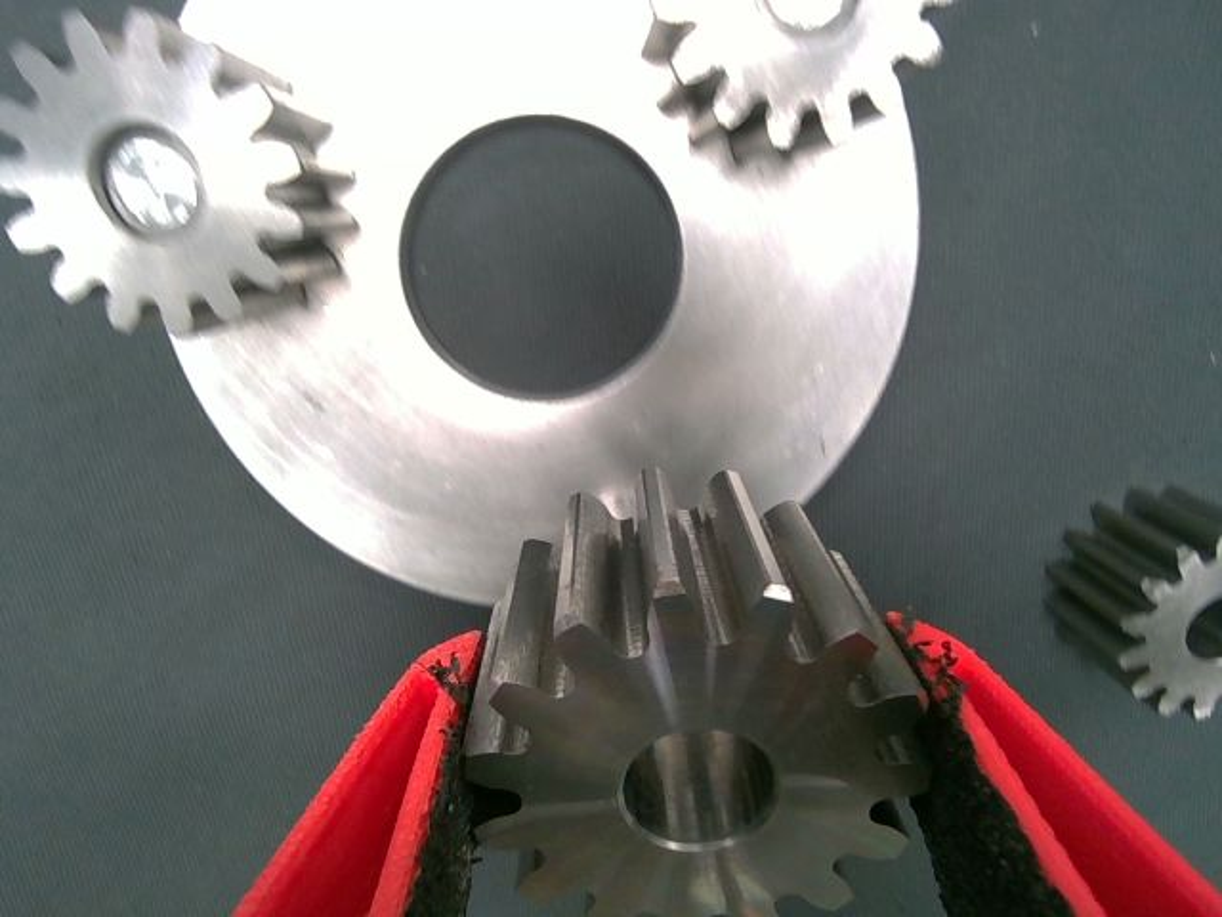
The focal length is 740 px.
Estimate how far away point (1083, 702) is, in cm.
17.8
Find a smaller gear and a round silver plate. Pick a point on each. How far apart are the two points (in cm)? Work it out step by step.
Smaller gear: pixel (1138, 597), depth ≈ 14.7 cm
Round silver plate: pixel (422, 469), depth ≈ 13.9 cm
Offset across the image ≈ 14.5 cm
Depth offset = 14.7 − 13.9 = 0.8 cm
Total distance = √(offset across the image² + depth offset²) = √(14.5² + 0.8²) = 14.5 cm
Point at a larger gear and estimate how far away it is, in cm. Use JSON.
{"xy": [697, 707], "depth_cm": 7.4}
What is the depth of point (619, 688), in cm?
7.3
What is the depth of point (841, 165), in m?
0.128
